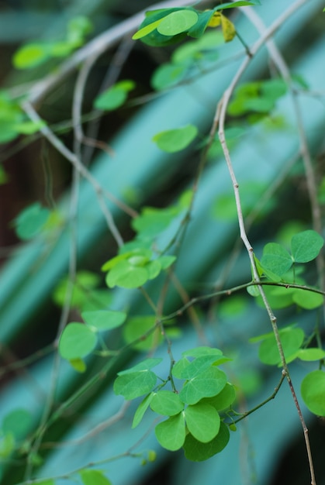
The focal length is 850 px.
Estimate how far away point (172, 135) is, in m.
0.411
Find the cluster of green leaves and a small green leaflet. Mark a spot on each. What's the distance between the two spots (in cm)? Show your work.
Cluster of green leaves: pixel (184, 403), depth ≈ 30.6 cm
Small green leaflet: pixel (203, 386), depth ≈ 30.1 cm
Gap in the image plane ≈ 1.0 cm
Depth gap = 30.6 - 30.1 = 0.5 cm
Total distance = √(gap in the image plane² + depth gap²) = √(1.0² + 0.5²) = 1.1 cm
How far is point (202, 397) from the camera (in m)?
0.299
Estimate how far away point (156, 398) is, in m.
0.307
